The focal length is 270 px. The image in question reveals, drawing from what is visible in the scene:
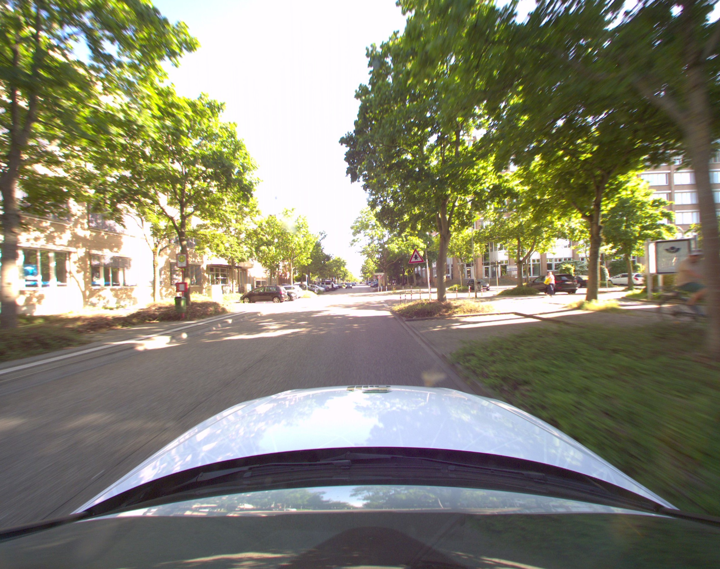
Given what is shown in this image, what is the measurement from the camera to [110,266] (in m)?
19.6

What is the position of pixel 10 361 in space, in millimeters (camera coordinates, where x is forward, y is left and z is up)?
(5872, 7717, -1681)

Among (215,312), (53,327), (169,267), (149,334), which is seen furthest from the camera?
(169,267)

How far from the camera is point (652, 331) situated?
4.04 meters

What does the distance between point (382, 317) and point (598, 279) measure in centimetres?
815

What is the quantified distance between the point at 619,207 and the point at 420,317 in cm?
2030

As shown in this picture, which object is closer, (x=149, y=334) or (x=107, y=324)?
(x=149, y=334)

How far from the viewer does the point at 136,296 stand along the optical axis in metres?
22.0

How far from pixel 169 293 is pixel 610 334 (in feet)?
102

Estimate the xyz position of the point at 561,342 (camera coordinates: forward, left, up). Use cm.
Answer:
(390, -284, -85)

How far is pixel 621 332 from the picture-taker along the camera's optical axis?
399 centimetres

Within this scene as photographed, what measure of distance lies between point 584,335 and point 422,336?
12.4 ft

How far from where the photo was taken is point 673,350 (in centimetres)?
340

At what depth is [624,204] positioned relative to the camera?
67.0 feet

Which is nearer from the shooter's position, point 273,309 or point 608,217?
point 273,309

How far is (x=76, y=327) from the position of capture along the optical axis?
8865 mm

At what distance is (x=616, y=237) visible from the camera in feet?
66.2

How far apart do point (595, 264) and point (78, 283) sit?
92.4ft

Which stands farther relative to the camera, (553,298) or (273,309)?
(273,309)

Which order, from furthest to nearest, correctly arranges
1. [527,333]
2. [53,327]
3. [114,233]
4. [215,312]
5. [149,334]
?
[114,233] > [215,312] > [149,334] > [53,327] > [527,333]

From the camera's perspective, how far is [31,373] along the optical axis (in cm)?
494

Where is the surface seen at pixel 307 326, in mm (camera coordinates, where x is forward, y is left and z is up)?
(9874, 2101, -1565)

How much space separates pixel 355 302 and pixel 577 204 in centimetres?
1448
